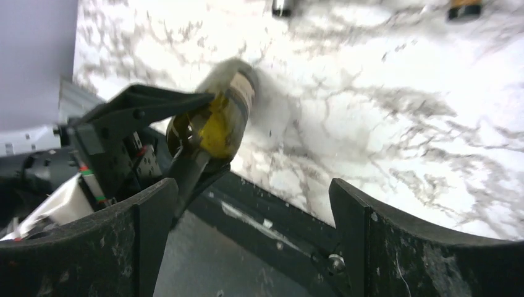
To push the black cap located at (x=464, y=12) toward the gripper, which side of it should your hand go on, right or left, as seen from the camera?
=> Right
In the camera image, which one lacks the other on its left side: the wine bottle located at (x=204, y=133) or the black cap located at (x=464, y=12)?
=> The wine bottle
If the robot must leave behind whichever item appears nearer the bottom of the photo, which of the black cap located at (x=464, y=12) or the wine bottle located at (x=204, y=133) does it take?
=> The black cap
